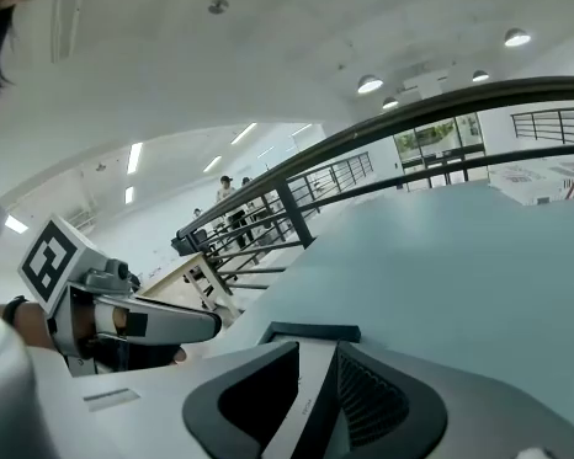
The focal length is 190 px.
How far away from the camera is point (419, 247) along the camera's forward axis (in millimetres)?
221

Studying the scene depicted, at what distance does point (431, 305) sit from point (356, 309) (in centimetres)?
7.8

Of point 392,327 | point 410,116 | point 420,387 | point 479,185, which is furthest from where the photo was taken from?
point 410,116

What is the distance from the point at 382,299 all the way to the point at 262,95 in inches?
138.97

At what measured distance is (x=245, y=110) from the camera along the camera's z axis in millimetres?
2625

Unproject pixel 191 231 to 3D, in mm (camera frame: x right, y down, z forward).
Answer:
(-947, 11, 1780)

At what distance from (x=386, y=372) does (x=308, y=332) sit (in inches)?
4.80

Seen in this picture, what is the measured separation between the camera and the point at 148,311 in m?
0.120

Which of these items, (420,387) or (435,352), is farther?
(435,352)

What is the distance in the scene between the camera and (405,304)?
0.150m

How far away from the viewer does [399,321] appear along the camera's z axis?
5.33 inches

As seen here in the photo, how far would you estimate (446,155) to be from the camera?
4350 mm

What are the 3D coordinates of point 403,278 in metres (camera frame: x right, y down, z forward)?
(0.135, 0.056, 0.184)

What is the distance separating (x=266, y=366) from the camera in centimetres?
6.7

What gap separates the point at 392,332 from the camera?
12.9 centimetres

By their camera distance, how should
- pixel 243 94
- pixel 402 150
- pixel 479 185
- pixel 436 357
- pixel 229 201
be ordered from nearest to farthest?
pixel 436 357 → pixel 479 185 → pixel 229 201 → pixel 243 94 → pixel 402 150

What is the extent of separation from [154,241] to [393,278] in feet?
20.368

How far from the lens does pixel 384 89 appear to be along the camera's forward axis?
399.6 centimetres

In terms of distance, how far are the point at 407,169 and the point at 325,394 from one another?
681.2 centimetres

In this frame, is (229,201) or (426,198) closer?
(426,198)

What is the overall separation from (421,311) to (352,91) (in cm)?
571.0

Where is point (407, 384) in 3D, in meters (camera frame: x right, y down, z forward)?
(0.042, 0.057, 0.045)

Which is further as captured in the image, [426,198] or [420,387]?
[426,198]
